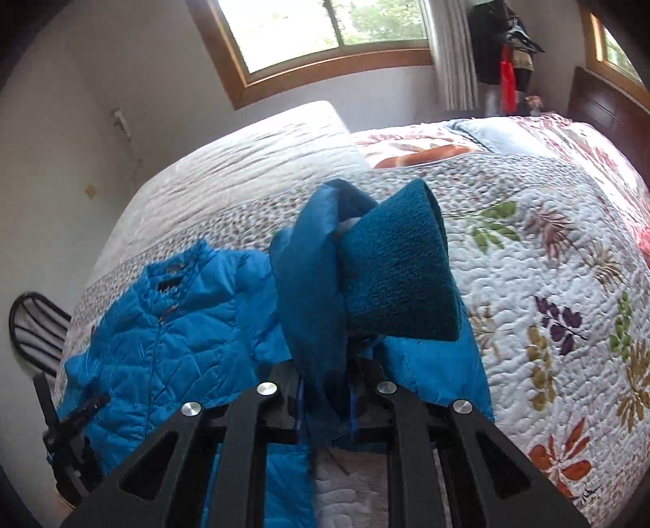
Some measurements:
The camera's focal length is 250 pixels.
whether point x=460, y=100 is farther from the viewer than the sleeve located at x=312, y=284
yep
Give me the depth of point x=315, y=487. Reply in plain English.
The camera depth at point x=315, y=487 is 16.8 cm.
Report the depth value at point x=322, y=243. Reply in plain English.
The z-distance from the camera to point x=322, y=243 is 7.8 cm.
